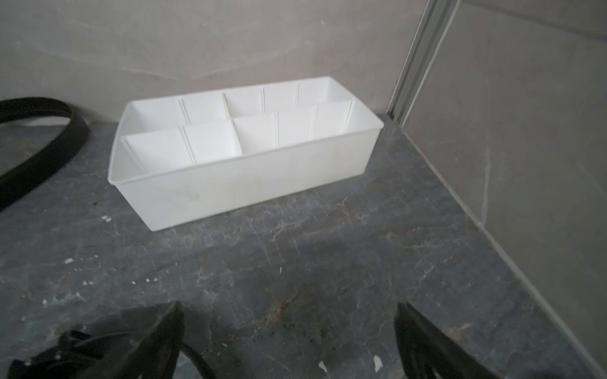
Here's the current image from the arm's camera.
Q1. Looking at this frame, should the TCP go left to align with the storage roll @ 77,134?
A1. Yes.

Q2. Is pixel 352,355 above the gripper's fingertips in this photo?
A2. No.

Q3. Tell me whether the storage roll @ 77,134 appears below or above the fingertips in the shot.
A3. Above.

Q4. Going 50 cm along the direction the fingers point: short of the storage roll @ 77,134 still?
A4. No.

